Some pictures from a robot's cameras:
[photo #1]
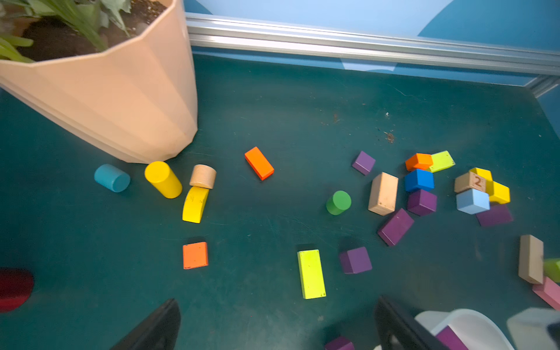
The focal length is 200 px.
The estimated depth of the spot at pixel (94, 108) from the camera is 18 cm.
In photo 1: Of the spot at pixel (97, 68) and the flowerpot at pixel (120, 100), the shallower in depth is the spot at pixel (97, 68).
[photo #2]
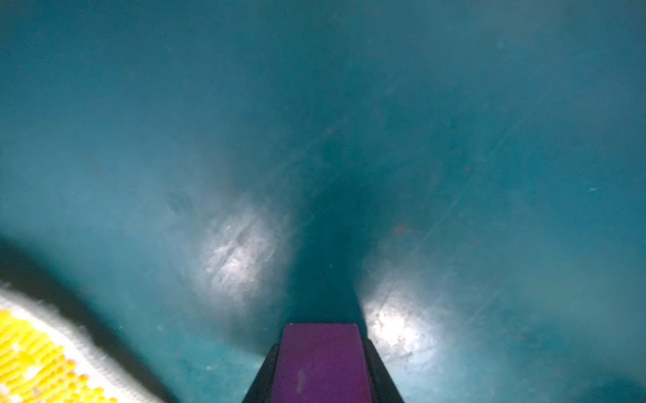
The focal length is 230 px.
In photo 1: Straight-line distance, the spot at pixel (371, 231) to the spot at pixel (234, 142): 27 cm.
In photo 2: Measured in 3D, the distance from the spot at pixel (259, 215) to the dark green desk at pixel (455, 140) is 7 cm.
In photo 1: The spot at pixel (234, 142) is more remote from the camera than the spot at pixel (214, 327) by 9 cm.
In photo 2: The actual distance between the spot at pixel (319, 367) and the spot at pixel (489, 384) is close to 8 cm.
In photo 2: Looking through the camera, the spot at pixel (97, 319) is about 9 cm away.
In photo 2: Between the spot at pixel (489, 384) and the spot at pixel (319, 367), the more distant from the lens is the spot at pixel (489, 384).
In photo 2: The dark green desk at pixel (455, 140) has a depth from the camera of 7 cm.
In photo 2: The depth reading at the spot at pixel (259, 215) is 8 cm.
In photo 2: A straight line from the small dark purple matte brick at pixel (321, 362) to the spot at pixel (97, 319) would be 10 cm long.
